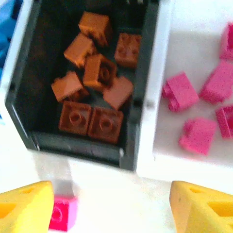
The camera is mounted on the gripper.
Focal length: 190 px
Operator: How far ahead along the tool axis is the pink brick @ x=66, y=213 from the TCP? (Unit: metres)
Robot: The pink brick @ x=66, y=213: 0.065 metres.
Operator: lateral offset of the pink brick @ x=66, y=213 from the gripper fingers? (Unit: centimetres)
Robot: Close to 4.6 centimetres to the left.
